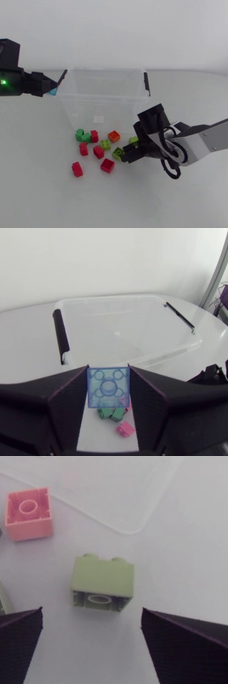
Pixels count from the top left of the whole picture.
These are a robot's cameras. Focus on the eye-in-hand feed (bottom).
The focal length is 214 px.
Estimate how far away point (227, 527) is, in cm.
17.7
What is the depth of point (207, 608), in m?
0.135
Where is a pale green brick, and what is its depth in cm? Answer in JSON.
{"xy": [103, 581], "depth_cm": 10.6}
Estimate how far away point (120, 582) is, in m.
0.106
